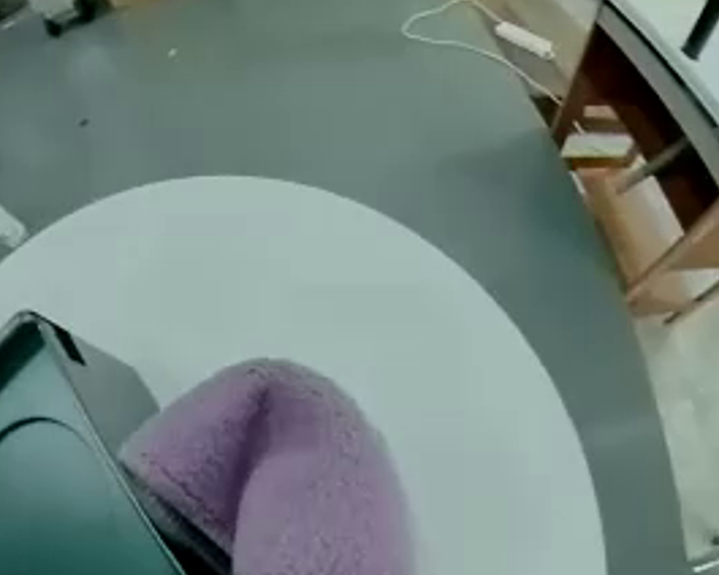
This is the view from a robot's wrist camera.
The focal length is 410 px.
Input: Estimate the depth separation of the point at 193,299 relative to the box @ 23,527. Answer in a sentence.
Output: It's 0.127 meters farther away.
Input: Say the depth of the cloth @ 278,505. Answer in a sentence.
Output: It's about 0.080 meters away.
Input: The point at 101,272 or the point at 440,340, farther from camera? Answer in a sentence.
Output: The point at 101,272 is further away.
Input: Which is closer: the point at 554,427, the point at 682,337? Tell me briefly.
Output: The point at 554,427, it seems.
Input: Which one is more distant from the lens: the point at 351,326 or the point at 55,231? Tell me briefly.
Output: The point at 55,231.
